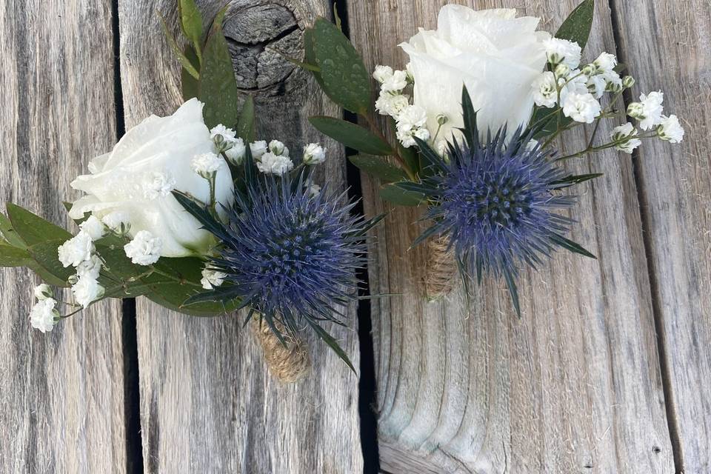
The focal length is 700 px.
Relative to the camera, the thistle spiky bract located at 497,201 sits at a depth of 20.7 centimetres.
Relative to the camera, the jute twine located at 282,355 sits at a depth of 25.5 centimetres.
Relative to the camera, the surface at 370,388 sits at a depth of 29.3 centimetres.
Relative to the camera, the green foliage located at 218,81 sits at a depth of 23.1 centimetres.
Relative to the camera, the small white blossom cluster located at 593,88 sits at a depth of 23.4 centimetres.
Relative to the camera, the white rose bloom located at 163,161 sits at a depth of 20.6 centimetres.
